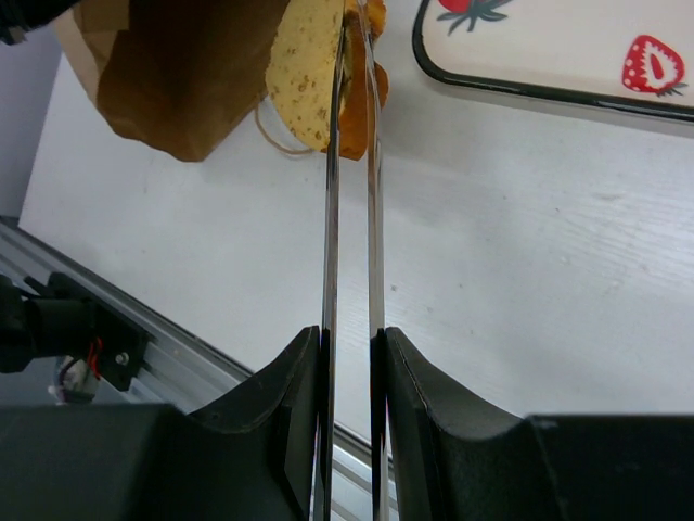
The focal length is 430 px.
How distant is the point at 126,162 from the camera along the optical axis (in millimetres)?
498

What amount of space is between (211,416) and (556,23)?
0.317 m

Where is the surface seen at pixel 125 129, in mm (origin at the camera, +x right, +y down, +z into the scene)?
(-197, -118, 362)

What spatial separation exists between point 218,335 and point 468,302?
23.8cm

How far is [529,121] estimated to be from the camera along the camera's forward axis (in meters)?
0.282

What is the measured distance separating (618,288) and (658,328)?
0.030 metres

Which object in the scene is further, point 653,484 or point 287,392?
point 287,392

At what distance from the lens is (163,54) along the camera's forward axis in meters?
0.468

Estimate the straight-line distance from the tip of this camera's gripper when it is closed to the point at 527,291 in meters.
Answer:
0.168

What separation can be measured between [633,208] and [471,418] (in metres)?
0.237

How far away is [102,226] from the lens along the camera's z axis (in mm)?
510

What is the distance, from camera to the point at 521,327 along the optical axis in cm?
27.5

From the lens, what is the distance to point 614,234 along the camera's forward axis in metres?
0.254

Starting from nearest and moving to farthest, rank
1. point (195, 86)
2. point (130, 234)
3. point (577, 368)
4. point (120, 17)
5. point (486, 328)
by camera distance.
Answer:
point (577, 368) → point (486, 328) → point (120, 17) → point (195, 86) → point (130, 234)

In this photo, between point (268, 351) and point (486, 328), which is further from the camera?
point (268, 351)

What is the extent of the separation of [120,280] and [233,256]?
17.8cm

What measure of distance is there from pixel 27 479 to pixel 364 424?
1.022 ft

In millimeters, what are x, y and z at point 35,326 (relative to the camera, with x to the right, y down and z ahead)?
(-319, 59, 420)

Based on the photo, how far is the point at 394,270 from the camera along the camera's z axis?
321mm

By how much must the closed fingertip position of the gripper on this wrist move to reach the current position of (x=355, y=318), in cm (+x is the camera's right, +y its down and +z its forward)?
(0.1, 2.2, 18.4)

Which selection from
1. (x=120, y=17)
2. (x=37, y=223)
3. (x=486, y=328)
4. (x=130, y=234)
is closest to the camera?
(x=486, y=328)

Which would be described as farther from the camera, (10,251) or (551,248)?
(10,251)

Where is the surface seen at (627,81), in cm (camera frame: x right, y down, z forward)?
(16.4, -11.2, 25.4)

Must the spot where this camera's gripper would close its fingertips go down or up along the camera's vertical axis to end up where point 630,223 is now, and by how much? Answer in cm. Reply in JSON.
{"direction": "up", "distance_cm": 4.4}

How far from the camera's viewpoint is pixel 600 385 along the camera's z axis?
251mm

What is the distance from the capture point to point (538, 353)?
0.882 ft

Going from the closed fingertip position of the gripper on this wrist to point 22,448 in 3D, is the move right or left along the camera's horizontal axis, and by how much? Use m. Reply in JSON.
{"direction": "left", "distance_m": 0.024}
